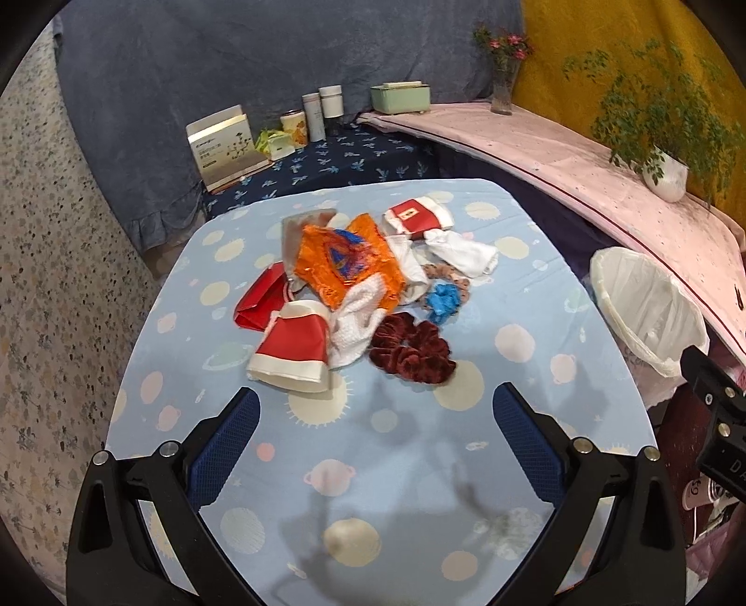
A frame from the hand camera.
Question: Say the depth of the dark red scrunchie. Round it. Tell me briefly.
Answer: Maybe 11 inches.

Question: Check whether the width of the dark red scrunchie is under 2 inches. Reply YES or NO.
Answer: NO

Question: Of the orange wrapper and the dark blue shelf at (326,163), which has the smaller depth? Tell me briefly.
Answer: The orange wrapper.

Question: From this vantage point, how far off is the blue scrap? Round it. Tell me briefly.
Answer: Looks like 12 inches.

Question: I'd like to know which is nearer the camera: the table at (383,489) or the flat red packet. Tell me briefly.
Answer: the table

